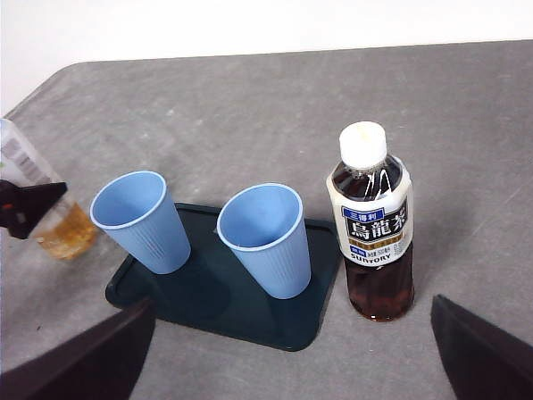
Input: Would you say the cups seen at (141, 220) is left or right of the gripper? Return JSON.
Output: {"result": "left"}
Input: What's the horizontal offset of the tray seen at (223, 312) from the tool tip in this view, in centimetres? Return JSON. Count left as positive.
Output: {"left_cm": 7.5}
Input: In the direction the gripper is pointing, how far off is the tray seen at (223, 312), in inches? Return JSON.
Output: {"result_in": 10.3}
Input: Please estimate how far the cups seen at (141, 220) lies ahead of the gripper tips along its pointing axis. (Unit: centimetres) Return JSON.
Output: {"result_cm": 27.2}
